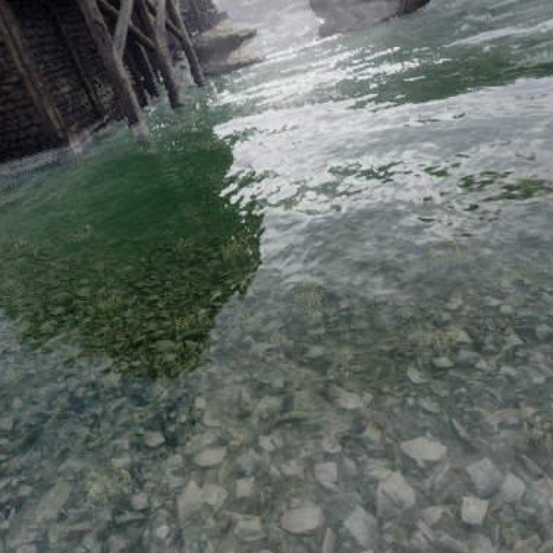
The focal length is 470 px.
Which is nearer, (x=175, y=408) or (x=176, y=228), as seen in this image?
(x=175, y=408)

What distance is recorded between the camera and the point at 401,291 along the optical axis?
4745 mm

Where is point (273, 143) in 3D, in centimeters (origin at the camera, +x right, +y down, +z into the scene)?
(-9, -298, 1015)

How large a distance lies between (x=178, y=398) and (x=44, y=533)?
1.34 m

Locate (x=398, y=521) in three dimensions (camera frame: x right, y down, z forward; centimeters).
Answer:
(69, 141, 294)

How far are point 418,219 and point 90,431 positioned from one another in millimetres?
4257

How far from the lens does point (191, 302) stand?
17.9 ft

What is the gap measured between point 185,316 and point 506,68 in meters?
9.45

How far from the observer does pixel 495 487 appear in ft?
9.71

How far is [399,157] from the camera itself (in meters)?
7.61

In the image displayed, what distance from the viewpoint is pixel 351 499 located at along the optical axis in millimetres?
3091

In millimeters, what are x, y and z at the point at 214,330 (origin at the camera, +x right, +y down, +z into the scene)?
(-650, 535, 4858)

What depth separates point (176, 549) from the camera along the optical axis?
3073mm

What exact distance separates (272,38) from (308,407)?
2937cm

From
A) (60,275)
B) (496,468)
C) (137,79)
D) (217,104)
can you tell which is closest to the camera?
(496,468)

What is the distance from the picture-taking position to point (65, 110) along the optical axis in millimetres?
13104

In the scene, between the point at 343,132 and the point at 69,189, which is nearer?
the point at 343,132

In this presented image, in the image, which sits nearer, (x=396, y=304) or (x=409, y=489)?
(x=409, y=489)

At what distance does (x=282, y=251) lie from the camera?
235 inches

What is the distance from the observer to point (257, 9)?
178 feet

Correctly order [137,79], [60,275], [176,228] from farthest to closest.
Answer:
[137,79], [176,228], [60,275]

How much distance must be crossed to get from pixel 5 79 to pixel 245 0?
5191 cm

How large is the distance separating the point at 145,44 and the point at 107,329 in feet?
44.1
